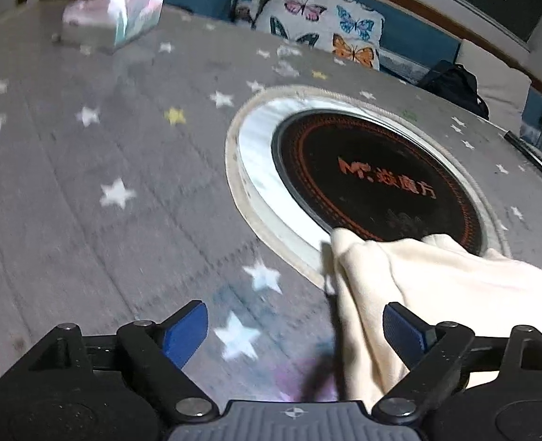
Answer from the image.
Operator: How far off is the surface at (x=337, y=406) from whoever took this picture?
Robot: 61 mm.
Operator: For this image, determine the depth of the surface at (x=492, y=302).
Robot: 209 mm.
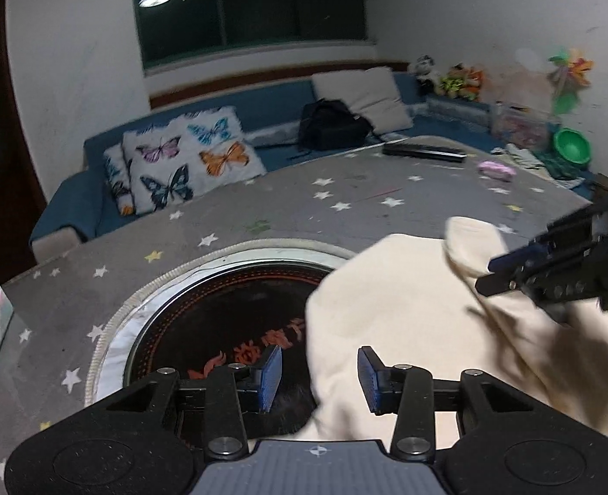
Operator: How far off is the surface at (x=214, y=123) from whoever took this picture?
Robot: 1460 mm.
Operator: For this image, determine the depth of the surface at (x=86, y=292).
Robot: 335 mm.
